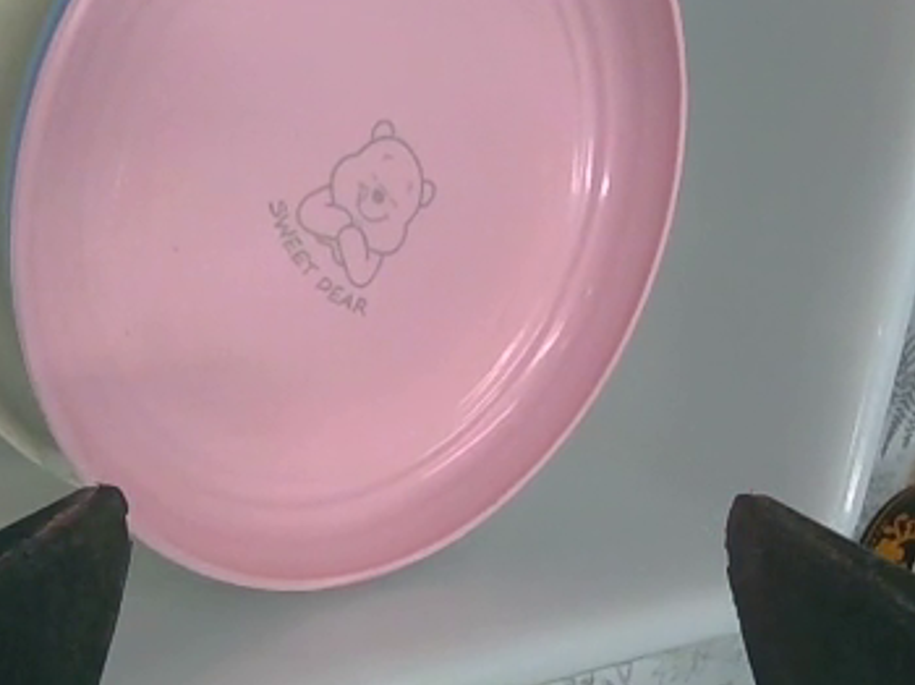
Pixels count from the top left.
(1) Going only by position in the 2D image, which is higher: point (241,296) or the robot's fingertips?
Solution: Point (241,296).
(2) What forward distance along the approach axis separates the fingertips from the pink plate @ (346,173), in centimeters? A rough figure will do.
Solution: 12 centimeters.
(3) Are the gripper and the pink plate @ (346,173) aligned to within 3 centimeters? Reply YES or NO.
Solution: NO.
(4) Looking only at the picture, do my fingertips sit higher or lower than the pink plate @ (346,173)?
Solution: Lower.
